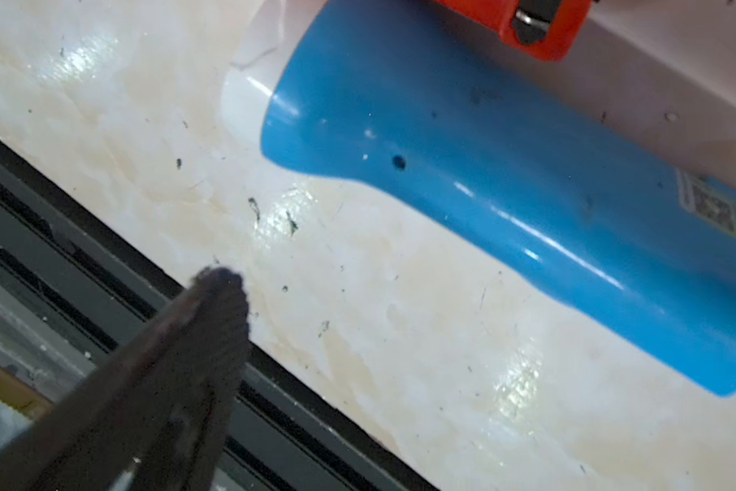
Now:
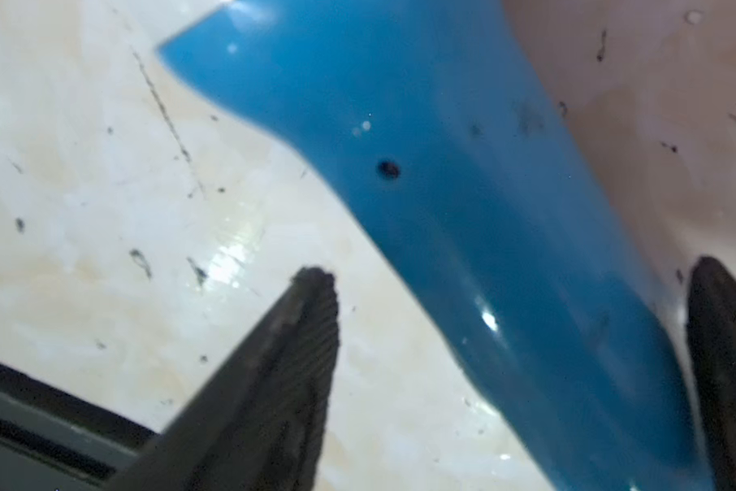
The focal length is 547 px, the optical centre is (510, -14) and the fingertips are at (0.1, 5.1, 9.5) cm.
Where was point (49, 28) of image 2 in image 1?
[224, 34]
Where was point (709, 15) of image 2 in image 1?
[683, 118]
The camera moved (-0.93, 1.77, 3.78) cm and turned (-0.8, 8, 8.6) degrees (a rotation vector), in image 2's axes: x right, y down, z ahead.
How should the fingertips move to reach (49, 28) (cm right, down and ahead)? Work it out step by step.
Same point in image 1: (224, 34)
Lens distortion: small
Without the rotation = (224, 34) rotated by (0.8, -8, -8.6) degrees = (130, 82)
Shift in x = 130 - 49 = 81 px
Pixels from centre = 130 - 510 = -380 px
Depth = (focal length * move right - pixels from centre * move ahead) / shift = (547 * (-0.93) - (-380) * 3.78) / 81 = (-508.71 - (-1436.4)) / 81 = 927.69 / 81 = 11.5 cm
Right of the camera = (x - centre x) * depth / focal length = (49 - 510) * 11.5 / 547 = -9.7 cm
Down from the camera = (y - centre y) * depth / focal length = (28 - (-14)) * 11.5 / 547 = 0.9 cm
From the fingertips = (right, down, depth) - fingertips = (-9.7, 0.9, 11.5) - (0.1, 5.1, 9.5) = (-9.8, -4.2, 2.0) cm
Would closing now pinch that exact spot? no
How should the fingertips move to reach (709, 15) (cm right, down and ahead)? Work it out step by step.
Same point in image 1: (683, 118)
Lens distortion: small
Without the rotation = (683, 118) rotated by (0.8, -8, -8.6) degrees = (618, 85)
Shift in x = 618 - 709 = -91 px
Pixels from centre = 618 - 510 = 108 px
Depth = (focal length * move right - pixels from centre * move ahead) / shift = (547 * (-0.93) - 108 * 3.78) / (-91) = (-508.71 - 408.24) / (-91) = -916.95 / (-91) = 10.1 cm
Right of the camera = (x - centre x) * depth / focal length = (709 - 510) * 10.1 / 547 = 3.7 cm
Down from the camera = (y - centre y) * depth / focal length = (15 - (-14)) * 10.1 / 547 = 0.5 cm
From the fingertips = (right, down, depth) - fingertips = (3.7, 0.5, 10.1) - (0.1, 5.1, 9.5) = (3.6, -4.6, 0.6) cm
Would closing now pinch that exact spot? no
